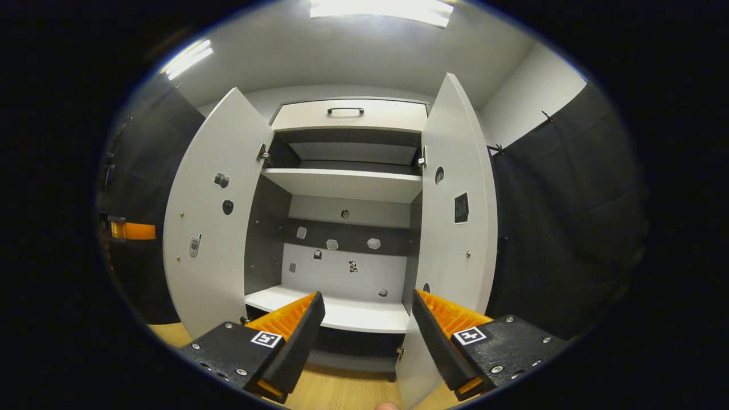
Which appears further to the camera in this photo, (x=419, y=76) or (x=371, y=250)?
(x=419, y=76)

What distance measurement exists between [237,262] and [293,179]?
296mm

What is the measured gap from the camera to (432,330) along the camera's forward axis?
8.3 cm

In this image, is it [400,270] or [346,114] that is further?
[400,270]

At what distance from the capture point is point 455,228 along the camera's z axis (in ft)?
0.653

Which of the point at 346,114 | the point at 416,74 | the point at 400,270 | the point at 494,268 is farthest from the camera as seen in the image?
the point at 416,74

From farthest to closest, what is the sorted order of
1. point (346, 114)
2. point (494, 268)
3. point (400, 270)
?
point (400, 270), point (346, 114), point (494, 268)

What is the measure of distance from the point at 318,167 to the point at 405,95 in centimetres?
168.7

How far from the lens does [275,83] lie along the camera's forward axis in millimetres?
1461

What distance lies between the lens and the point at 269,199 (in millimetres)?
492

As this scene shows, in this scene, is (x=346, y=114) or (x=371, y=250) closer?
(x=346, y=114)

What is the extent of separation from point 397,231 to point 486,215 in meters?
0.501

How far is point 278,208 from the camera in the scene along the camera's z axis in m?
0.556

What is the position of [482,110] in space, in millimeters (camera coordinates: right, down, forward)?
(1504, -1450, 1670)

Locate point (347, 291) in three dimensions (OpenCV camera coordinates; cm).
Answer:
(-6.6, 33.0, 58.1)

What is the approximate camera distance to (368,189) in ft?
1.736

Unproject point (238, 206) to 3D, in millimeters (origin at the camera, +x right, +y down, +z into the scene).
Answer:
(-288, -8, 341)

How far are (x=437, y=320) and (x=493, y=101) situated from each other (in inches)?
99.78

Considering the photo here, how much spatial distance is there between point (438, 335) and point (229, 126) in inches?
17.86

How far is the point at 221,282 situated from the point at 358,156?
1.977 feet

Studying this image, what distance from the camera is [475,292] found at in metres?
0.125

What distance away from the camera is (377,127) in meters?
0.418

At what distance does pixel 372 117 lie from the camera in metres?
0.423
